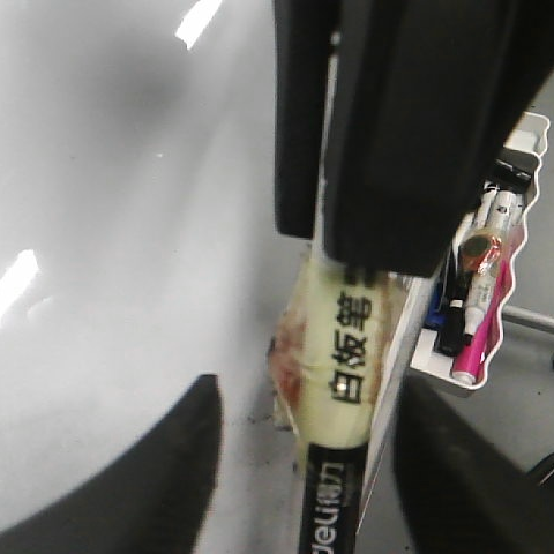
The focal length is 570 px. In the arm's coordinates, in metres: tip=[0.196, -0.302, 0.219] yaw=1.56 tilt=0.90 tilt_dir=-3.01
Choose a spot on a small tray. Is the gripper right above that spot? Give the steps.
Small tray: at (483, 313)
Going straight down, the gripper lands at: (308, 415)
Offset right in the picture: about 0.081 m
Offset up in the picture: about 0.131 m
Picture right, in the arm's axes = (cos(yaw), sin(yaw)) = (cos(1.56), sin(1.56)) = (0.011, 1.000)
Picture up, in the arm's axes = (-sin(yaw), cos(yaw)) = (-1.000, 0.011)
Move = offset right * picture right + offset up * picture up = 0.081 * (0.011, 1.000) + 0.131 * (-1.000, 0.011) = (-0.130, 0.082) m
New position = tip + move = (0.196, -0.302) + (-0.130, 0.082) = (0.066, -0.220) m
Length of the move = sqrt((-0.130)^2 + 0.082^2) = 0.154 m
Lined up (within 0.02 m)? 0.154 >= 0.02, so no
